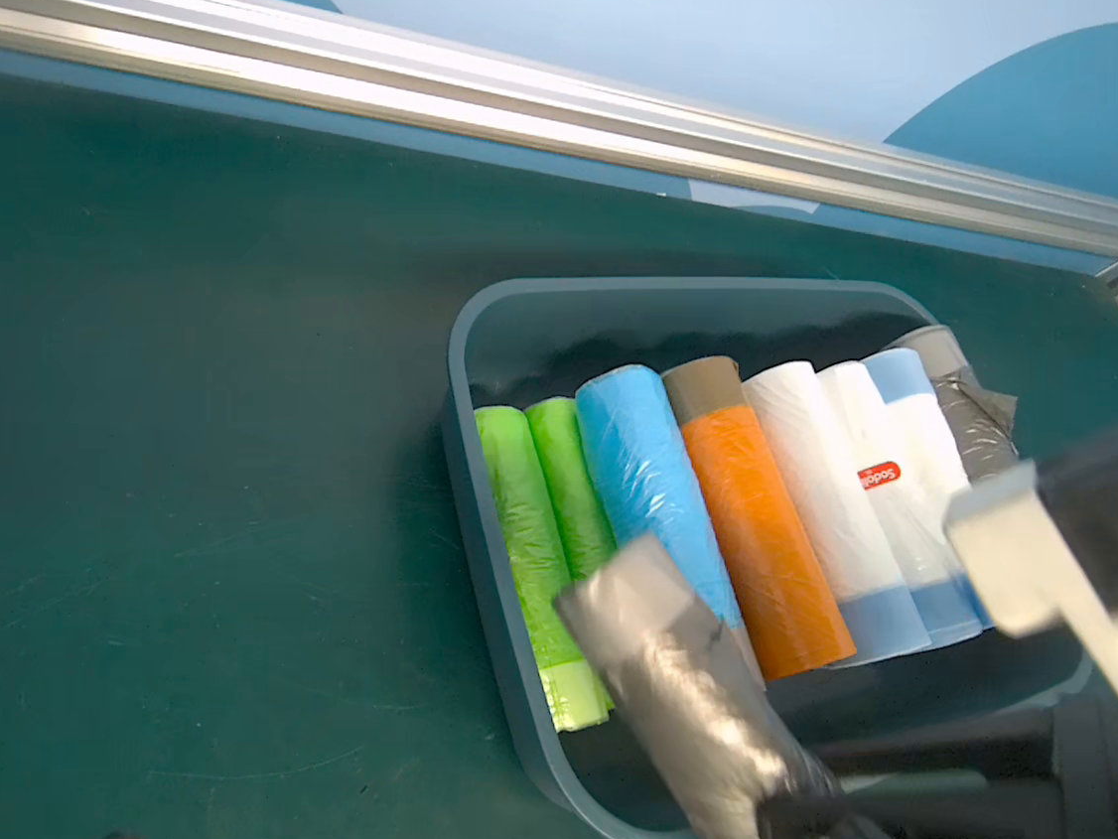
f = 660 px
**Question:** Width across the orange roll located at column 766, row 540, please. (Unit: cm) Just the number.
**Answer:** 4

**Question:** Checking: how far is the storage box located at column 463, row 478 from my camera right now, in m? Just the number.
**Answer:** 0.30

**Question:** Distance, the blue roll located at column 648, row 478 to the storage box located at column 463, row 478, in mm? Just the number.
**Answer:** 83

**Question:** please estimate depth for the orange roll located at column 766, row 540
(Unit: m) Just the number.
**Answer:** 0.30

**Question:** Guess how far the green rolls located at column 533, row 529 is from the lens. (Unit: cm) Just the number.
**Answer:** 31

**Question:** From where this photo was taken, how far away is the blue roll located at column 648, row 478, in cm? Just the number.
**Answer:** 30

